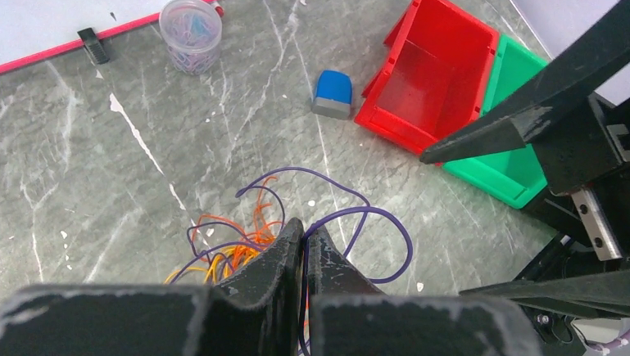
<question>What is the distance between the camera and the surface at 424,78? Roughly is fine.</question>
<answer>Roughly 0.48 m.</answer>
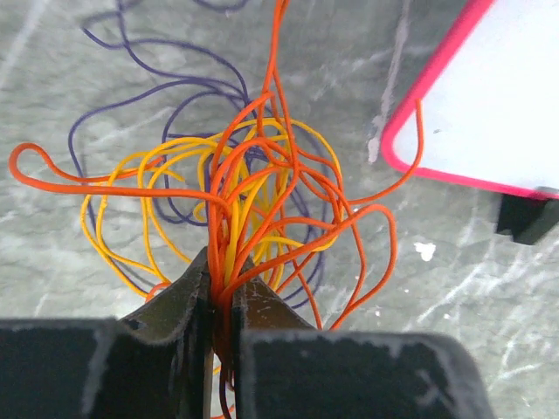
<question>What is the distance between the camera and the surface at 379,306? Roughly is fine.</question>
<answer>Roughly 0.24 m.</answer>
